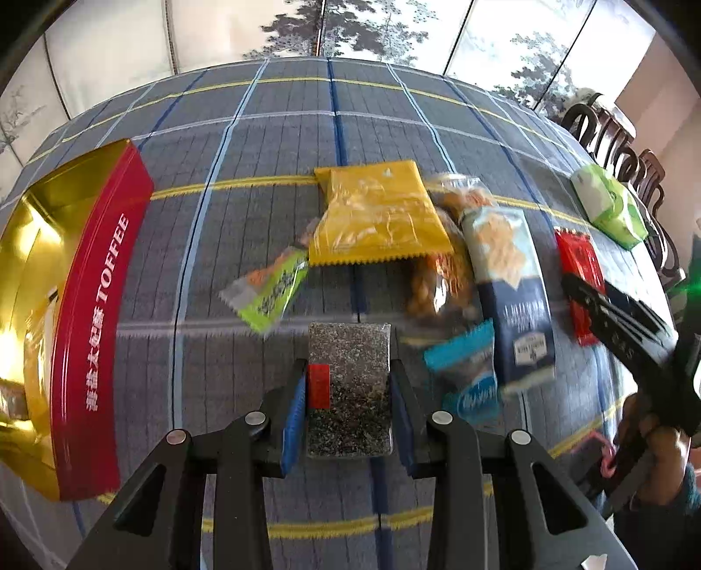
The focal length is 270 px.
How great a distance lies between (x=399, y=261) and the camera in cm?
16.3

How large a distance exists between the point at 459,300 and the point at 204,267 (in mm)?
148

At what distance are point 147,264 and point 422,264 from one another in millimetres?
170

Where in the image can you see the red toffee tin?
(94,316)

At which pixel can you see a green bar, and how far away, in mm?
(272,292), 127 mm

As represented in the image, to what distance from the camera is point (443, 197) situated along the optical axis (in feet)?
0.59

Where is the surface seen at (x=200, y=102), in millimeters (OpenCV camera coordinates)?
(-180, -236, 224)

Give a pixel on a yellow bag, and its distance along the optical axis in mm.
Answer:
(377,219), 137 mm

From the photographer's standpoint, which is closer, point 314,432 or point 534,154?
point 314,432

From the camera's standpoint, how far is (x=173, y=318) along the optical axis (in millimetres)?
129

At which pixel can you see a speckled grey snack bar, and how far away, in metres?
[348,386], 0.105 metres

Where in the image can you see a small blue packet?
(469,377)

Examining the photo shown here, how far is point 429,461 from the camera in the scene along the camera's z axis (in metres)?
0.06

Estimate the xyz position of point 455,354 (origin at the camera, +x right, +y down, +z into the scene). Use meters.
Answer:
(0.052, 0.027, 0.123)

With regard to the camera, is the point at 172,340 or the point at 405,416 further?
the point at 172,340

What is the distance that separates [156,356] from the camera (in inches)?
4.67

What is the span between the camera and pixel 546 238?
0.20 m

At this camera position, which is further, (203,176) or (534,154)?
(534,154)

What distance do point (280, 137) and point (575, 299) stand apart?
0.28 metres

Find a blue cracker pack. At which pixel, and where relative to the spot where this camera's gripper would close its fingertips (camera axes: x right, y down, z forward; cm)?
[511,294], offset (9.2, -3.7, 0.3)

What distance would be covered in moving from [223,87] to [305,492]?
1.373 ft

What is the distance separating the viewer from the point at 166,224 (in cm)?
15.2

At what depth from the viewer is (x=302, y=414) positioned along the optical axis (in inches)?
3.70
